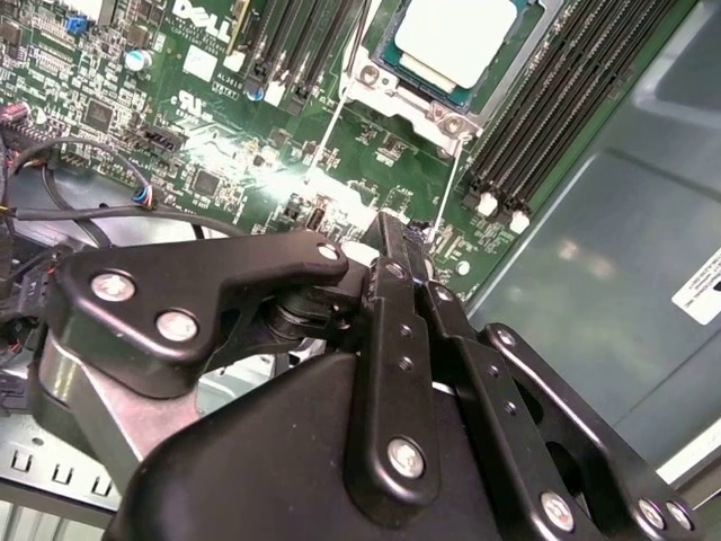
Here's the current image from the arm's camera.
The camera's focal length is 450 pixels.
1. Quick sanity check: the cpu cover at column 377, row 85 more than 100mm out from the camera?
yes
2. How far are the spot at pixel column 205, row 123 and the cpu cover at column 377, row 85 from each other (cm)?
8.6cm
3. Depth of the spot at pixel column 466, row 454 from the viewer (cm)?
7.8cm
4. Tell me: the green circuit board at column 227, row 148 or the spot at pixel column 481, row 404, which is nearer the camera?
the spot at pixel column 481, row 404
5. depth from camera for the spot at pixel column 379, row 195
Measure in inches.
9.3in
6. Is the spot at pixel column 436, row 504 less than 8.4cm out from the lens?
yes
